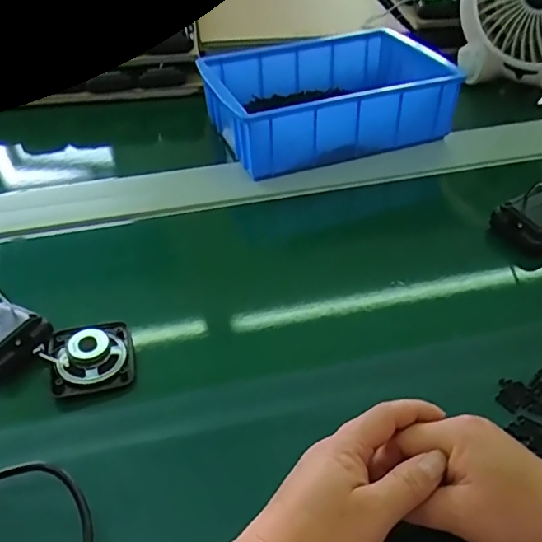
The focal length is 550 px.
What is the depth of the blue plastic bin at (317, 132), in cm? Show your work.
Edge pixels: (209, 119), (463, 79)
Actual size ≈ 34.1 cm
Size in pixels = √((463 − 209)² + (119 − 79)²) = 257 px
Distance from the camera = focal length × actual size ÷ size in pixels = 550 × 34.1 ÷ 257 = 73.0 cm
